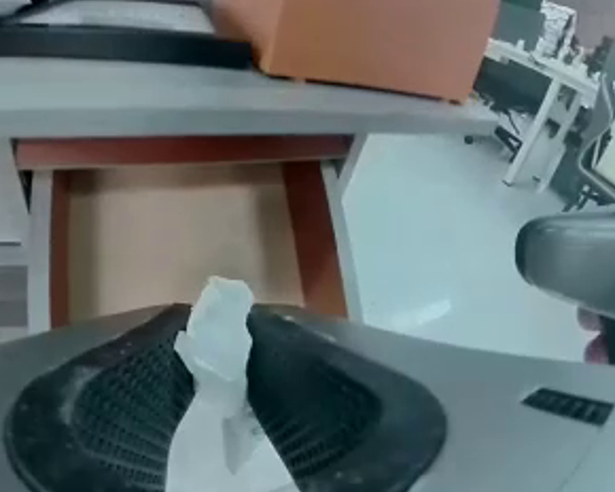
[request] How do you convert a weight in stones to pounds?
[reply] Multiply the number of stones by 14 to get pounds.
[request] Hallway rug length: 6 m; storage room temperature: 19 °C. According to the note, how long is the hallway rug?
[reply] 6 m
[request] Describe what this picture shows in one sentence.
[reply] A gripper with dark, ridged fingers holds a crumpled white item in front of an open, empty drawer, with an orange object on the surface above and office-like furniture in the background.
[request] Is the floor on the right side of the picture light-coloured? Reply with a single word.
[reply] Yes
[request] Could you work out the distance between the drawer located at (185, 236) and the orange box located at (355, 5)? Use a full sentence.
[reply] In the real scene, the drawer located at (185, 236) and the orange box located at (355, 5) are separated by 18.2 centimetres, point to point.
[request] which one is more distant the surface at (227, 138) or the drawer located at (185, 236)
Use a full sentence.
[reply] Of the surface at (227, 138) and the drawer located at (185, 236), the one with the larger depth is the drawer located at (185, 236).
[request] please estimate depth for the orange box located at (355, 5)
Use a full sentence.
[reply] The depth of the orange box located at (355, 5) is 11.9 centimetres.
